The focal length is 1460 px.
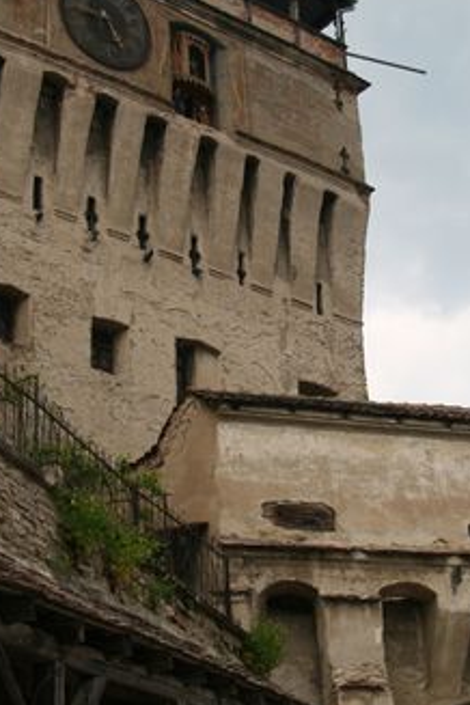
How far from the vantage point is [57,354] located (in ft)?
92.0

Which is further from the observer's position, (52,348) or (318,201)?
(318,201)

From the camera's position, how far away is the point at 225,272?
31.8 meters

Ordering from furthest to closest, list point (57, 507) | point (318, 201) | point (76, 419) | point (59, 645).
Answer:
point (318, 201)
point (76, 419)
point (57, 507)
point (59, 645)

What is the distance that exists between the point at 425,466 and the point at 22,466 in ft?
29.8

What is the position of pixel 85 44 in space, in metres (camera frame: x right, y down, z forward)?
(-3.16, -6.51, 30.73)

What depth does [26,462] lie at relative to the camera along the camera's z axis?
13.8m

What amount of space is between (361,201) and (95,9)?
308 inches

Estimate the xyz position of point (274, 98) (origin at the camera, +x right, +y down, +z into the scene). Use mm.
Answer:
(939, -5995, 34301)

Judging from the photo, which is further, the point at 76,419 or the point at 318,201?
the point at 318,201

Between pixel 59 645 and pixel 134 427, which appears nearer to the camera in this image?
pixel 59 645

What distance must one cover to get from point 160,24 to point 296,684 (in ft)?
57.7

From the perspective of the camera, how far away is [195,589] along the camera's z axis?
18.5m

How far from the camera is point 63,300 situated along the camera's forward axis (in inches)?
1127

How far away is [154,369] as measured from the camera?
2958cm

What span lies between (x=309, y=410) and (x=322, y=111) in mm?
15732

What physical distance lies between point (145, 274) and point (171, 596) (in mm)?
15301

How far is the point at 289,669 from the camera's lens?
19996 millimetres

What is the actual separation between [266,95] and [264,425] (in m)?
15.2

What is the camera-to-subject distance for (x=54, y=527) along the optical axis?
13945 mm

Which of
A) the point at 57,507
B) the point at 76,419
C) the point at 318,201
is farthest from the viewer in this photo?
the point at 318,201

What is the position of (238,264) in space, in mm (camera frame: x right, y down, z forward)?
(70, -1949, 32090)

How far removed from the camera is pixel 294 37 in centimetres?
3580
